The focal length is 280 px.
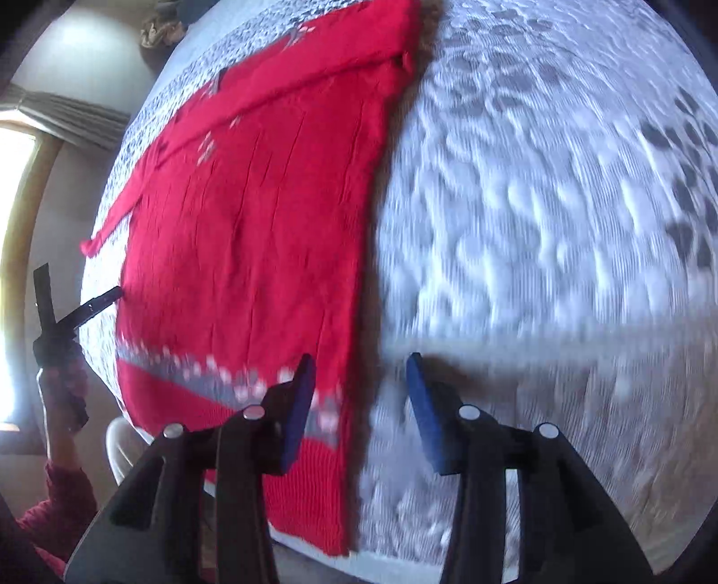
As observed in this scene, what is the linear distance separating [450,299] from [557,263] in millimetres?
53

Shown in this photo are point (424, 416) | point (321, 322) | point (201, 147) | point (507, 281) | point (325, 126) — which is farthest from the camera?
point (201, 147)

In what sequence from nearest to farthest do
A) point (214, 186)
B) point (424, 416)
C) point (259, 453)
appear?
point (259, 453)
point (424, 416)
point (214, 186)

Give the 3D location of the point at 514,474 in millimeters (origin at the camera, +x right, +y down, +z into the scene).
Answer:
(73, 84, 95)

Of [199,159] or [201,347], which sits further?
[199,159]

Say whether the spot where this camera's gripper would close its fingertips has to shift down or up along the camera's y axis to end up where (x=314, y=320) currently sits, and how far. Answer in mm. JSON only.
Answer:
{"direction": "up", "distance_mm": 23}

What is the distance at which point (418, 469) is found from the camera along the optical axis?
116 mm

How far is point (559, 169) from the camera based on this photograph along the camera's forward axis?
0.320 ft

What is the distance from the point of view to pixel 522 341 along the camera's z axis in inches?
4.02

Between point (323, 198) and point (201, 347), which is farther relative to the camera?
point (201, 347)

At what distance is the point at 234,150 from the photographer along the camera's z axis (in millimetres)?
222

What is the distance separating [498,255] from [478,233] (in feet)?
0.04

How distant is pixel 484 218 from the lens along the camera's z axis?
0.379 feet

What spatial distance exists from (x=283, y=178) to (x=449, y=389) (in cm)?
17.2

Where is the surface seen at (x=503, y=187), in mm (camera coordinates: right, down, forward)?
(68, -52, 112)

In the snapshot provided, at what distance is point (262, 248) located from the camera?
178 mm

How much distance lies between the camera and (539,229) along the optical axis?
0.335 feet

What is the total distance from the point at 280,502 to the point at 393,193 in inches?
8.50

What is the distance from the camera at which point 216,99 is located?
28.0 centimetres

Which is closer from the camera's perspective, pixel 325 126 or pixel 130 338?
pixel 325 126

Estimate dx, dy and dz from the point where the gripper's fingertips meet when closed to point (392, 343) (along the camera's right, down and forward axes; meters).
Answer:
(0.014, -0.013, 0.001)

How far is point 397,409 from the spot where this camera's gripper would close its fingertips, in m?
0.03

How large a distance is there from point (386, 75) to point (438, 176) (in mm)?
103

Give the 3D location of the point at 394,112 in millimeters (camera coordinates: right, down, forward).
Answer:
(22, -118, 150)

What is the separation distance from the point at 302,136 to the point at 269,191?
50 mm

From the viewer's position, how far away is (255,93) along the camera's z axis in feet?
0.76

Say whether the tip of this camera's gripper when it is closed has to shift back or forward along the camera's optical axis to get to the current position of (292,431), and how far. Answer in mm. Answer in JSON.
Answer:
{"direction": "back", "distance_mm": 51}
